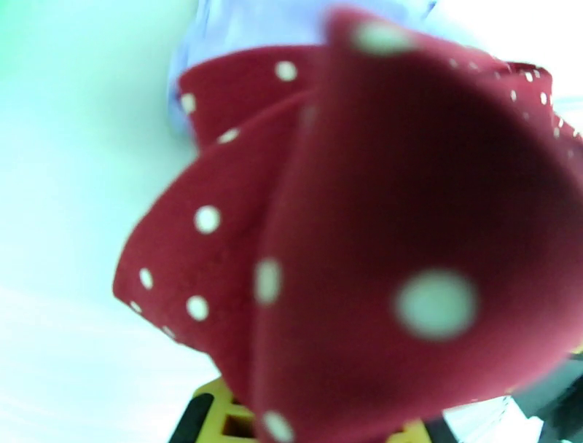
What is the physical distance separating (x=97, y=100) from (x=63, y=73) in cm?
3.9

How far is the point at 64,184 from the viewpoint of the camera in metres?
0.147

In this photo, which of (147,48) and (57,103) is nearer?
(57,103)

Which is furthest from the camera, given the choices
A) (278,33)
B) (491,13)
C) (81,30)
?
(491,13)

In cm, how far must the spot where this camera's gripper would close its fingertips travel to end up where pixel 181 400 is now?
16.0

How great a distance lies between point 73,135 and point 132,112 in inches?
1.76

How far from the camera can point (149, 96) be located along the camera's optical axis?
171 mm

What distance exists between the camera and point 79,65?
5.62 inches

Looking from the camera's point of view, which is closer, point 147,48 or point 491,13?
point 147,48

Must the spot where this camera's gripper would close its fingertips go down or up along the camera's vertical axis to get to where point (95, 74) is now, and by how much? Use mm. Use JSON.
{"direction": "up", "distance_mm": 143}

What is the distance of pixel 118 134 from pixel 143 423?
214 millimetres

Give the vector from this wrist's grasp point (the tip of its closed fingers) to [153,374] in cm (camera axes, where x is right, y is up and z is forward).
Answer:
(-10.7, -6.4, 8.5)

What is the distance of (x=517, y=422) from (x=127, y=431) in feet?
2.850

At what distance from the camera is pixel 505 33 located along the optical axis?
311 millimetres

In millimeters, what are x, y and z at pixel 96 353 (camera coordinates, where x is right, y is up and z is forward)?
(-141, -94, 156)

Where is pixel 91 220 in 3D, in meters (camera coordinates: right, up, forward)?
(-0.131, -0.003, 0.157)

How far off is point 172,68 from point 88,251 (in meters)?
0.133

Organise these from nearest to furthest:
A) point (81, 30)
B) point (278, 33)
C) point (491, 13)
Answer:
1. point (81, 30)
2. point (278, 33)
3. point (491, 13)

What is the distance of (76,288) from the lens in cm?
15.2

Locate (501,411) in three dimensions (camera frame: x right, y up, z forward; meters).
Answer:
(0.519, -0.504, 0.517)

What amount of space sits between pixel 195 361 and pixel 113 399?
0.257 ft

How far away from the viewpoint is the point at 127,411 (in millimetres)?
164

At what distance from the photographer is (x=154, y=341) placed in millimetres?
177

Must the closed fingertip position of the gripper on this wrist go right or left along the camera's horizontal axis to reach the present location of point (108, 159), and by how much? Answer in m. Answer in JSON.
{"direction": "left", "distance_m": 0.123}

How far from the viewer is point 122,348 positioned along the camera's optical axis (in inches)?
6.53

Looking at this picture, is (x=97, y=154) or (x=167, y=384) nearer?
(x=97, y=154)

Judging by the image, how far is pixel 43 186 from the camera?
139mm
